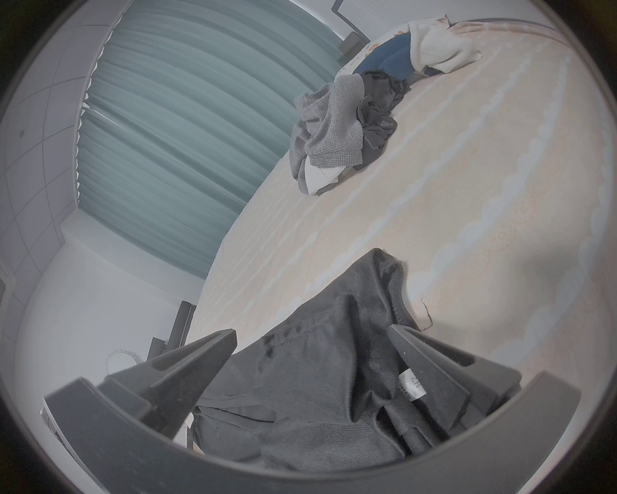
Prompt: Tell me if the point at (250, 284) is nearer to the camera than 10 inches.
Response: no

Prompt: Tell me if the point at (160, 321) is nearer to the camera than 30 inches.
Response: no

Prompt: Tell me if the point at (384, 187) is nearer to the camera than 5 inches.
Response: no

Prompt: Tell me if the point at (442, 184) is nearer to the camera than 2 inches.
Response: no

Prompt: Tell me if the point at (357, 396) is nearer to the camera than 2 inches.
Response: no

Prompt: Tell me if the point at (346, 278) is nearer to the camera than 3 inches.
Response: no

